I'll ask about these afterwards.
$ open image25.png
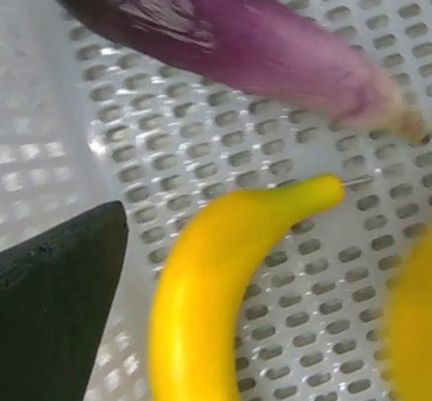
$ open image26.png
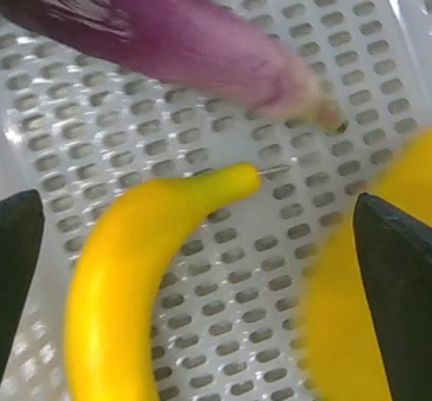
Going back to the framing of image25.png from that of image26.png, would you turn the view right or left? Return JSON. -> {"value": "left"}
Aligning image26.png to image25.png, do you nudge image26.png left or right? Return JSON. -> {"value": "right"}
